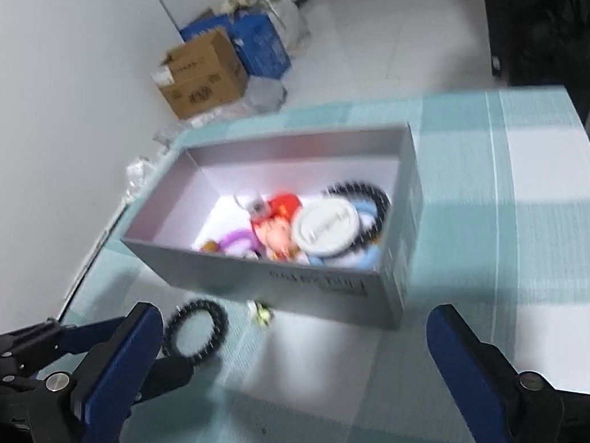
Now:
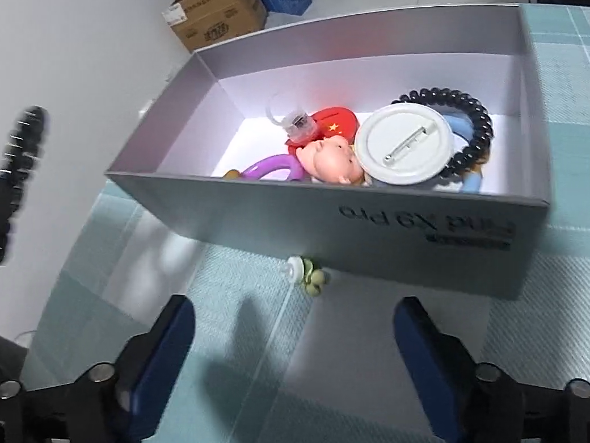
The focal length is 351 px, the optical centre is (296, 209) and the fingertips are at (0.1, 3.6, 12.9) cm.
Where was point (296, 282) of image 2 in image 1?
[252, 319]
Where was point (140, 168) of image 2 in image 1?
[142, 237]
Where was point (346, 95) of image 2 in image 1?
[293, 184]
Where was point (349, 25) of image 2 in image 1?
[294, 138]
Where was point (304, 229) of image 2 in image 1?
[256, 283]
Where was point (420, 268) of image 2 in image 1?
[329, 309]
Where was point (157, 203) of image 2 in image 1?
[157, 262]
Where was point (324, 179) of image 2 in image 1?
[272, 248]
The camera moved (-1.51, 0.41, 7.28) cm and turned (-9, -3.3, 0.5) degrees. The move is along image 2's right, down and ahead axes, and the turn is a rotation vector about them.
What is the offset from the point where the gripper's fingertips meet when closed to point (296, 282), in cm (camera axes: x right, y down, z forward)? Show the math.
In image 1: (252, 319)
Lens distortion: too large to triangulate
Estimated depth: about 14.4 cm
Right of the camera = (x - centre x) * depth / focal length = (296 - 296) * 14.4 / 351 = 0.0 cm
Down from the camera = (y - centre y) * depth / focal length = (282 - 209) * 14.4 / 351 = 3.0 cm
From the fingertips = (right, down, depth) - fingertips = (0.0, 3.0, 14.4) - (0.1, 3.6, 12.9) = (-0.1, -0.6, 1.5) cm
If I closed now, would that point be between the fingertips? no
